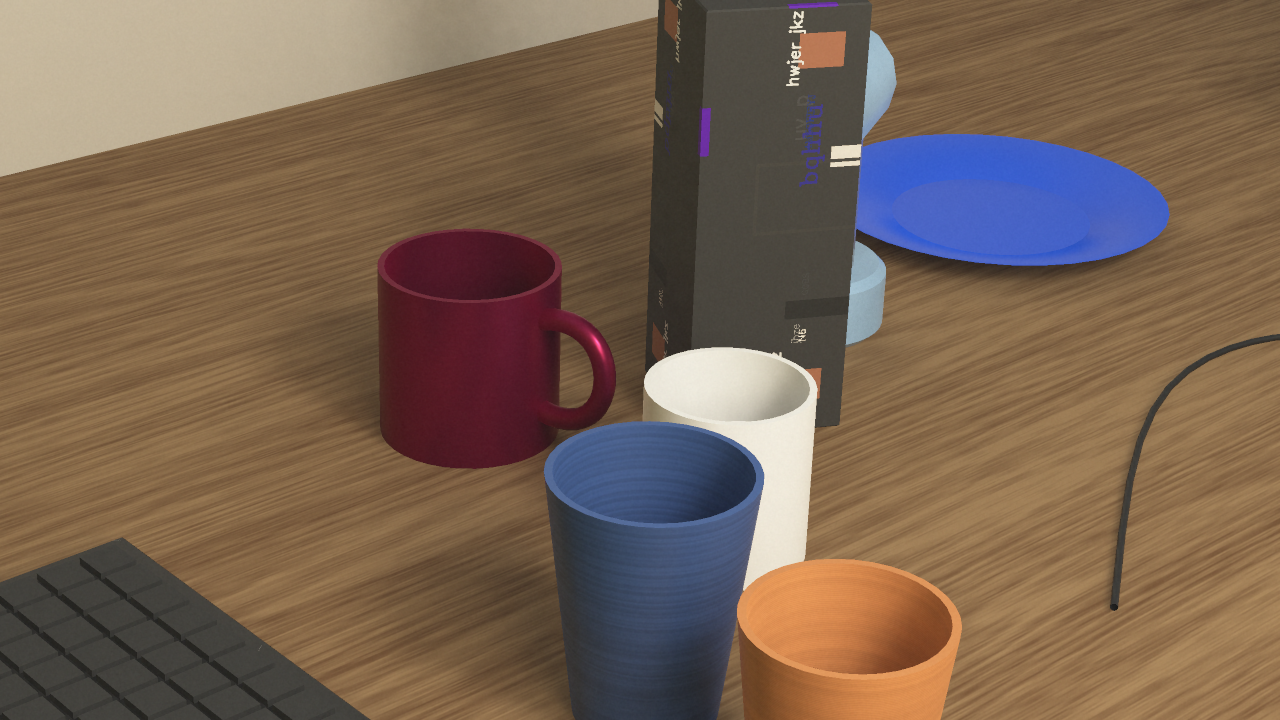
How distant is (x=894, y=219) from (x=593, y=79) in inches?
11.35

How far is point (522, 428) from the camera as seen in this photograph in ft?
3.421

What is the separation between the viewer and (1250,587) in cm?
97.2

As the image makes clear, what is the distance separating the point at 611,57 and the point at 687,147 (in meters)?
0.538

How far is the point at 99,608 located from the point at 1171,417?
1.665ft

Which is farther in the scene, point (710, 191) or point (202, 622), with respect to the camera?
point (710, 191)

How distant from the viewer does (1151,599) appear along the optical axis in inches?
37.83

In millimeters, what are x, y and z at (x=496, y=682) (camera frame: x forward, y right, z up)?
(892, -54, -122)

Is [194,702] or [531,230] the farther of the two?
[531,230]

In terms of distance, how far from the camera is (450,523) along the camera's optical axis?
998mm

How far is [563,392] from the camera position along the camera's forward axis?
1.112 metres

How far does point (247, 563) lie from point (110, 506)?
78 millimetres

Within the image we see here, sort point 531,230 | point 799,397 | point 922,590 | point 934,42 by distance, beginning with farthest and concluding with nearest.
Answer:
point 934,42 → point 531,230 → point 799,397 → point 922,590

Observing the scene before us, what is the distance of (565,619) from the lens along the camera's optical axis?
0.848 metres

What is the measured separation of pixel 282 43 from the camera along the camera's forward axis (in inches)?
56.35

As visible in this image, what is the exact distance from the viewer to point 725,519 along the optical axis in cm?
80.9

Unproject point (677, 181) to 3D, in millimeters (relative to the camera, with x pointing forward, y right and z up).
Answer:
(1049, 17, 80)
